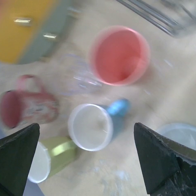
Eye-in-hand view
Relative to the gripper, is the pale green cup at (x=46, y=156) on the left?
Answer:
Yes
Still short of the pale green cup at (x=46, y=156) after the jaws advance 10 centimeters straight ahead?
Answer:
No
